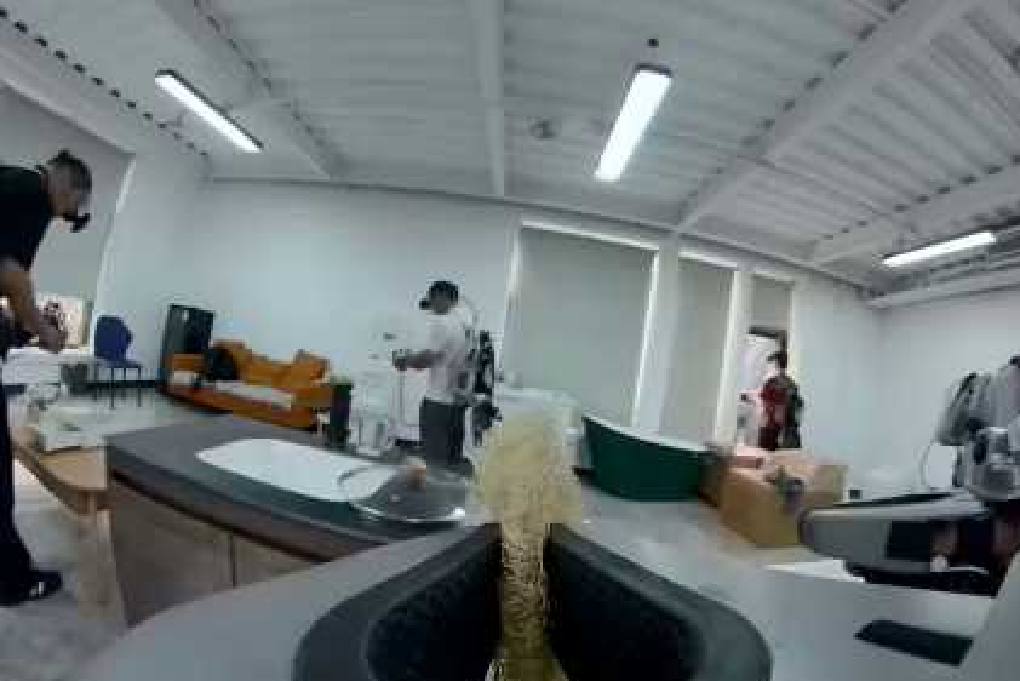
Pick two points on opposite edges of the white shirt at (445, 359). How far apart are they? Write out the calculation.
Actual span ≈ 56.4 cm
Edges: (444, 400), (448, 311)
Span in pixels = √((448 - 444)² + (400 - 311)²) = 89 px
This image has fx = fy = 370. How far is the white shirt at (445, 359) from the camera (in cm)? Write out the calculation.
Depth = focal length · actual span / span in pixels = 370 · 56.4 / 89 = 234.5 cm
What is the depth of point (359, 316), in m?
3.676
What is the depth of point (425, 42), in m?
1.864
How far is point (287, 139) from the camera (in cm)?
277.1
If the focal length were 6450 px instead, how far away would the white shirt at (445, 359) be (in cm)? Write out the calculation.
Depth = focal length · actual span / span in pixels = 6450 · 56.4 / 89 = 4087.4 cm
